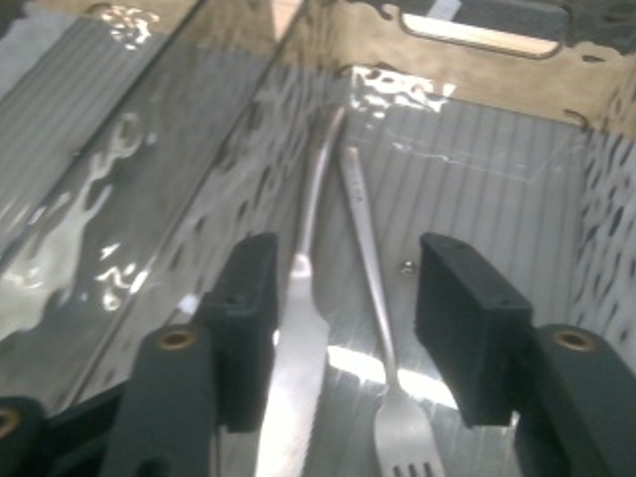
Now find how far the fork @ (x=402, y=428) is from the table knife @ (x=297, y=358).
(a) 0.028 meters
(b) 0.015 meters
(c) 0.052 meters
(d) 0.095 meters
c
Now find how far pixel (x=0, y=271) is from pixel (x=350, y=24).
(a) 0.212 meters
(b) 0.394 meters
a
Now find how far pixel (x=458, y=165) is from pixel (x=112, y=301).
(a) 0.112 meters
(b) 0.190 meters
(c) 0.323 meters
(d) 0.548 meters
b
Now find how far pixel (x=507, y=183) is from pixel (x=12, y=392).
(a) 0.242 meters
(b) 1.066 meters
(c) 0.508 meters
a
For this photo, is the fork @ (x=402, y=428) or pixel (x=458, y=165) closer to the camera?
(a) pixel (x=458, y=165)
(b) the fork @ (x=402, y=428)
b
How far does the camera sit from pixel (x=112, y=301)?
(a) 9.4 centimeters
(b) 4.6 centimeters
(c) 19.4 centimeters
c
